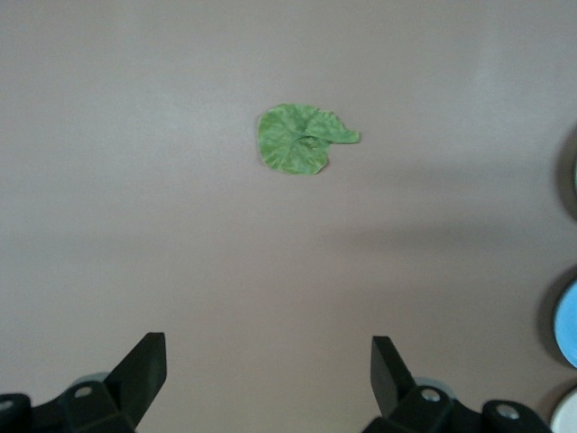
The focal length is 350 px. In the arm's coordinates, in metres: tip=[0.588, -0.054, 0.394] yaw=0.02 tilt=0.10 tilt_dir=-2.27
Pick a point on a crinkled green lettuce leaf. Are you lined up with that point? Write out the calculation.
Crinkled green lettuce leaf: pixel (297, 133)
Where the gripper would land: (301, 219)
Offset right in the picture ≈ -0.003 m
Offset up in the picture ≈ 0.131 m
Picture right, in the arm's axes = (cos(yaw), sin(yaw)) = (cos(0.02), sin(0.02)) = (1.000, 0.020)
Picture up, in the arm's axes = (-sin(yaw), cos(yaw)) = (-0.020, 1.000)
Move = offset right * picture right + offset up * picture up = -0.003 * (1.000, 0.020) + 0.131 * (-0.020, 1.000) = (-0.006, 0.131) m
Goal = tip + move = (0.588, -0.054) + (-0.006, 0.131) = (0.582, 0.077) m
Length of the move = sqrt((-0.006)^2 + 0.131^2) = 0.131 m
Lined up (within 0.02 m)? 0.131 >= 0.02, so no
